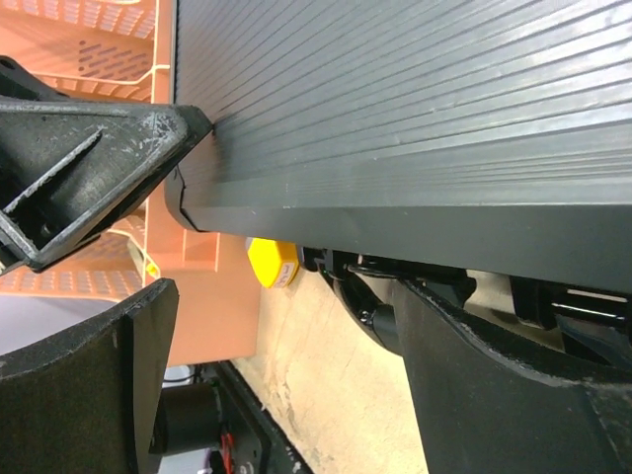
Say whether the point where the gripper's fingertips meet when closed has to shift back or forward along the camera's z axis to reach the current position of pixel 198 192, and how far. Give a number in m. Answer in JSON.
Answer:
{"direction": "forward", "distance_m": 0.053}

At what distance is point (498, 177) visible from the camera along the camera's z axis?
2.67 inches

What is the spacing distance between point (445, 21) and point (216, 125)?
0.128 metres

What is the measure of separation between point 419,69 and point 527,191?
33 mm

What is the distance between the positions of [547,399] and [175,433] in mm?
375

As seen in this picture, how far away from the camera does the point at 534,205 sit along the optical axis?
0.205 feet

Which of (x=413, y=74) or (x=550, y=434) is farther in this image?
(x=413, y=74)

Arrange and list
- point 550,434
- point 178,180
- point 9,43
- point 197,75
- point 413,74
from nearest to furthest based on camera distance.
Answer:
point 550,434, point 413,74, point 197,75, point 178,180, point 9,43

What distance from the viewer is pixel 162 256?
36.4 cm

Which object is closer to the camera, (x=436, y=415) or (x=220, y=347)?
(x=436, y=415)

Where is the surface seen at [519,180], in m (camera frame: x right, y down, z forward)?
(0.030, -0.008, 0.065)

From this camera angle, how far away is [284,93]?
0.131 m

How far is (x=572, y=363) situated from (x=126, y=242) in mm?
608

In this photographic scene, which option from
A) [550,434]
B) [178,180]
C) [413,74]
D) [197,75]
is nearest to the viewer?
[550,434]

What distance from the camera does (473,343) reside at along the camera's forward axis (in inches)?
3.55

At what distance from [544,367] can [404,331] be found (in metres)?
0.065

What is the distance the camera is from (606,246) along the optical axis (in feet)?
0.187

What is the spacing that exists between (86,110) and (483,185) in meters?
0.150

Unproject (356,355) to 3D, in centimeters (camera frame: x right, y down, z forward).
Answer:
(2.4, 7.0, 25.7)

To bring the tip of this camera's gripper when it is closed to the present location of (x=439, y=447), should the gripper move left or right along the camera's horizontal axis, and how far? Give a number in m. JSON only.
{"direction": "right", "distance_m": 0.042}

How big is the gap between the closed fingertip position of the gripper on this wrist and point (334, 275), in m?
0.051

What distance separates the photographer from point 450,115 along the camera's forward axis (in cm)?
7.6

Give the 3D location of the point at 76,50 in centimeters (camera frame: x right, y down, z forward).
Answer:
(-30.5, -23.7, 52.7)

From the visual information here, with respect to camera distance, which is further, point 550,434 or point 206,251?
point 206,251

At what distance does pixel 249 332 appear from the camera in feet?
1.227

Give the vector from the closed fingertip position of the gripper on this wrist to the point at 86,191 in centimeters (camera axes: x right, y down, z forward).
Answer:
(-8.2, -3.6, 1.9)

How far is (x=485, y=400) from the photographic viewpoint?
8.2 centimetres
